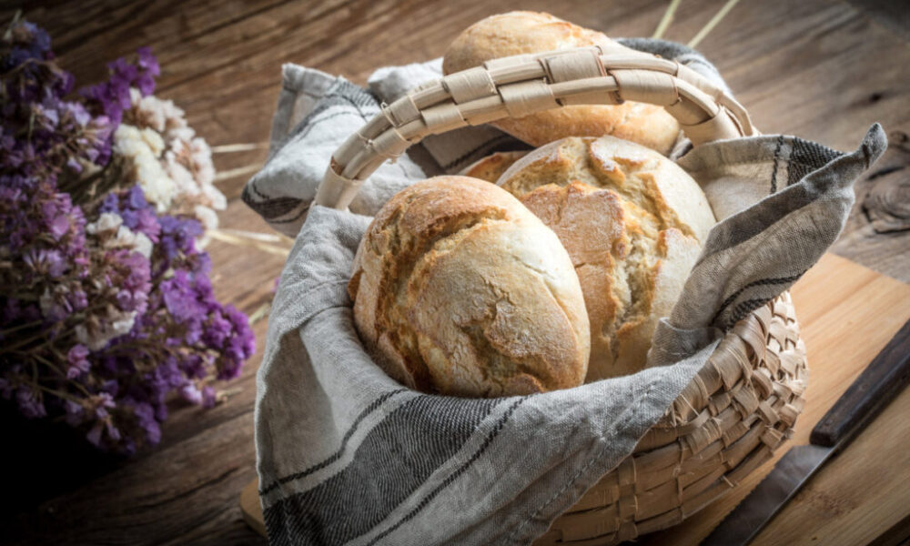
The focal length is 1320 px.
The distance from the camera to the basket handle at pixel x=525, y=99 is 59 centimetres.
